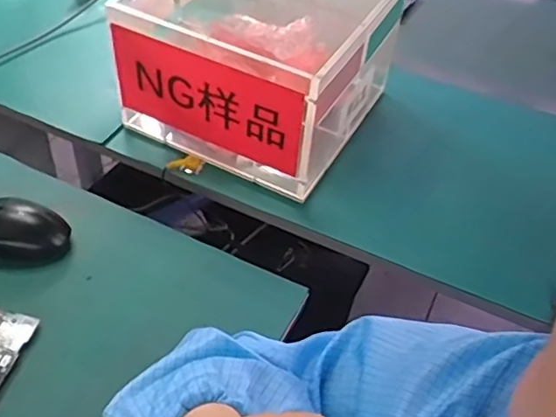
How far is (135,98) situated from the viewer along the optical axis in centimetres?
71.1

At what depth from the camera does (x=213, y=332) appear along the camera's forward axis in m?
0.34

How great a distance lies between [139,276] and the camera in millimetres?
567

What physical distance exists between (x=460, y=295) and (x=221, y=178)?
292 mm

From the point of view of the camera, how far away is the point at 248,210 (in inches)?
27.18

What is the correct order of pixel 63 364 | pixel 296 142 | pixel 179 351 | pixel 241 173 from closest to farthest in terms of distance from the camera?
pixel 179 351
pixel 63 364
pixel 296 142
pixel 241 173

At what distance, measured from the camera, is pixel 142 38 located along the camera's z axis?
2.098ft

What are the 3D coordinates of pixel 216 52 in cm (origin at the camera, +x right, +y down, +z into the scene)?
(-6.1, -15.4, 60.5)

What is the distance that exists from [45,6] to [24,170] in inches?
15.15

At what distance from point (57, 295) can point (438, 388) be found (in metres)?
0.36

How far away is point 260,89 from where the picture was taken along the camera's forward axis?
0.60 meters

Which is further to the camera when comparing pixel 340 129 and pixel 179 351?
pixel 340 129

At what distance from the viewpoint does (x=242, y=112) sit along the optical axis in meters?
0.64

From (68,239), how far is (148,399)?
32.8 centimetres

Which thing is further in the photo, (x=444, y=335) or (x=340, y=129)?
(x=340, y=129)

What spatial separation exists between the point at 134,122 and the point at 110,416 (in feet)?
1.64

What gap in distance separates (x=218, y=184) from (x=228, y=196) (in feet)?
0.07

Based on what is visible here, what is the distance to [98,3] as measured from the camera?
0.94m

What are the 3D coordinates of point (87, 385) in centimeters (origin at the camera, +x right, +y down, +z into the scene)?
(-15.2, 14.2, 48.5)

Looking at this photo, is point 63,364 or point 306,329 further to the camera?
point 306,329

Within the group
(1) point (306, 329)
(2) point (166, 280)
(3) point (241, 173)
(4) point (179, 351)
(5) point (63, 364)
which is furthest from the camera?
(1) point (306, 329)

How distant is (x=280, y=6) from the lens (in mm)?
791

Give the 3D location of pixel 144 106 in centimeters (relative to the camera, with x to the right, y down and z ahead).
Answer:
(-15.6, -11.9, 71.0)
